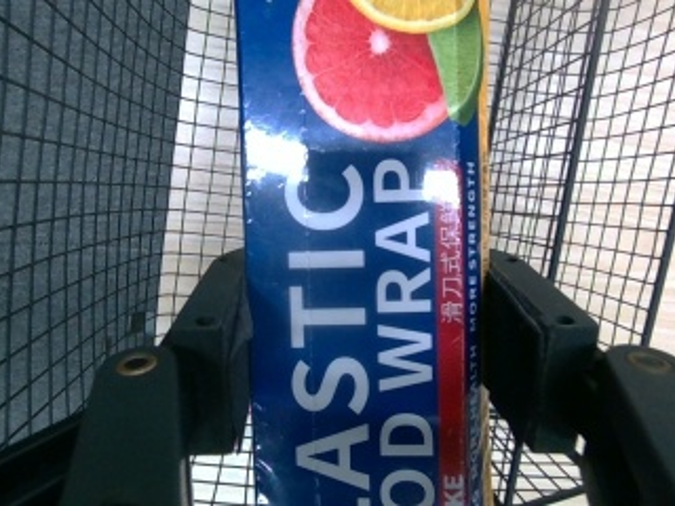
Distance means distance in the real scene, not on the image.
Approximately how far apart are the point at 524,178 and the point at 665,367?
0.284m

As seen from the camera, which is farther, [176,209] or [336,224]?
[176,209]

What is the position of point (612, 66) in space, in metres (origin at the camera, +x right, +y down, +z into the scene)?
(0.191, -0.130, 0.324)

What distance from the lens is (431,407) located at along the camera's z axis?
8.4 centimetres

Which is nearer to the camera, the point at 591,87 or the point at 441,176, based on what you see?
the point at 441,176

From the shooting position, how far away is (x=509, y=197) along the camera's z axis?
0.331m

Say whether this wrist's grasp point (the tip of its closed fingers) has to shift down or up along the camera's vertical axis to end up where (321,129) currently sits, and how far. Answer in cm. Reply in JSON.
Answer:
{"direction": "up", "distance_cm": 3.0}

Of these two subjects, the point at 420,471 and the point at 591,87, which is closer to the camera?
the point at 420,471

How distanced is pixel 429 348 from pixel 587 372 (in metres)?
0.025

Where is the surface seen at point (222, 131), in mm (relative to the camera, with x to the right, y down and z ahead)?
(-77, -81, 303)

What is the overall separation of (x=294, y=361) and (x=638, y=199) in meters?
0.348

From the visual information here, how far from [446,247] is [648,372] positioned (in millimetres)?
35

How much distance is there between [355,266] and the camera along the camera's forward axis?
0.274 feet

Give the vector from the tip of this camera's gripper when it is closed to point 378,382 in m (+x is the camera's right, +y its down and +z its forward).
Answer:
(0.002, 0.016, -0.030)

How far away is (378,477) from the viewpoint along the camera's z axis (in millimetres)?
85

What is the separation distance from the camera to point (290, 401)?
85mm

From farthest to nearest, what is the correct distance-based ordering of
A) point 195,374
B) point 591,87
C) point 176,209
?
1. point 176,209
2. point 591,87
3. point 195,374

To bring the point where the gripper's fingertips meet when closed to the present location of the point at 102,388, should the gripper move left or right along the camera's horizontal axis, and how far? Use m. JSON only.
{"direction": "left", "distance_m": 0.038}

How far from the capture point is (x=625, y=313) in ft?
1.156

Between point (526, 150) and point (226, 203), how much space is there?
0.211m

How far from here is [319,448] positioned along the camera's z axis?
0.279ft

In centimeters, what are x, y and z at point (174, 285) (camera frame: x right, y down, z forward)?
(-11.3, 2.3, 31.2)

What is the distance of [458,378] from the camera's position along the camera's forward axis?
84 mm

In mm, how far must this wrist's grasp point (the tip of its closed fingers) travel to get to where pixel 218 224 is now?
217

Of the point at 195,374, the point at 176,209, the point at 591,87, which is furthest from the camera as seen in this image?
the point at 176,209

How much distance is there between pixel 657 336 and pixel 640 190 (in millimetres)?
114

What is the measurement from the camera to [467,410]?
0.279 feet
